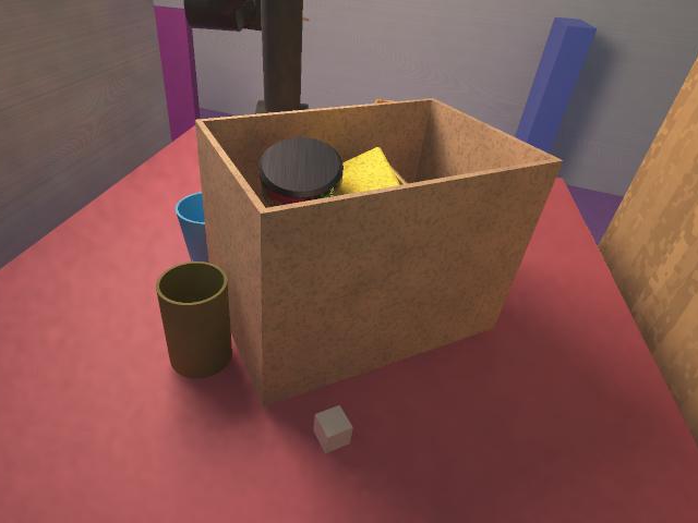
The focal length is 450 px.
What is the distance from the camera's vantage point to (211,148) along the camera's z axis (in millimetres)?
405

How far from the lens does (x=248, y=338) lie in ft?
1.416

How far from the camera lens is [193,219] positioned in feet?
1.940

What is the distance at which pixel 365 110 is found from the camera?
1.744ft

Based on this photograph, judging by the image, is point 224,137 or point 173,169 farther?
point 173,169

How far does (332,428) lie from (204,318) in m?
0.154

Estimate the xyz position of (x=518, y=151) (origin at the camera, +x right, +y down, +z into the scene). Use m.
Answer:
(0.172, -0.112, 0.475)

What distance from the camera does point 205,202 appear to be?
19.09 inches

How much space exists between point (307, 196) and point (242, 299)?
0.115m

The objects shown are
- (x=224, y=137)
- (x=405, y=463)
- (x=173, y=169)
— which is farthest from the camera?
(x=173, y=169)

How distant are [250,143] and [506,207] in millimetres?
271

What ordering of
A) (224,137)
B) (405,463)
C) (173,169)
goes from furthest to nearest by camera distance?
(173,169) → (224,137) → (405,463)

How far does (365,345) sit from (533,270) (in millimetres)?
342

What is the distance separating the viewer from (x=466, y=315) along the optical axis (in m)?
0.521

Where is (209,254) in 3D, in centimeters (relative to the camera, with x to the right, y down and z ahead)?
(-16.8, -0.9, 53.0)

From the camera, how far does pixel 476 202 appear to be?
1.360 ft

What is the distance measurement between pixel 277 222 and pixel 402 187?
10.8 centimetres

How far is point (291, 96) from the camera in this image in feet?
2.427

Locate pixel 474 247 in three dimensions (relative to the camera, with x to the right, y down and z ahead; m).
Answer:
(0.123, -0.013, 0.454)

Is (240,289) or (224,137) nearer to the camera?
(240,289)

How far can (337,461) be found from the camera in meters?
0.402

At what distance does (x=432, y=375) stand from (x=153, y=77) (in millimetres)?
864
